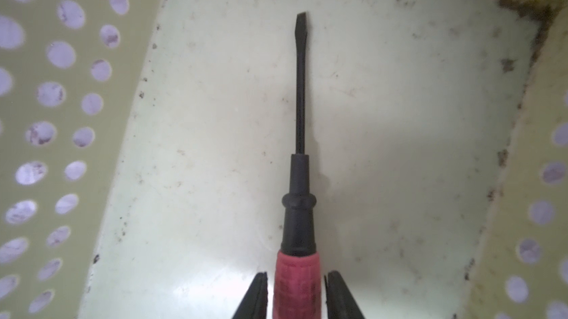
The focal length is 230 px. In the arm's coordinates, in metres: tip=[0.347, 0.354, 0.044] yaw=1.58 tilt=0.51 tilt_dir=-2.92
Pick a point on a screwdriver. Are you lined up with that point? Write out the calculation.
Screwdriver: pixel (297, 304)
Where the gripper would land: (295, 283)
Error right in the image ≈ 0.002 m
Error up in the image ≈ -0.003 m
Image right, in the arm's axes = (cos(yaw), sin(yaw)) = (cos(1.58), sin(1.58)) = (-0.009, 1.000)
Image up, in the arm's axes = (-sin(yaw), cos(yaw)) = (-1.000, -0.009)
Move = error right · image right + error up · image up = 0.002 · (-0.009, 1.000) + (-0.003) · (-1.000, -0.009) = (0.003, 0.002) m
Target = tip + move = (0.347, 0.354) + (0.003, 0.002) = (0.350, 0.356) m
Length of the move = √(0.003² + 0.002²) = 0.004 m
Lined up (within 0.02 m)? 0.004 < 0.02, so yes
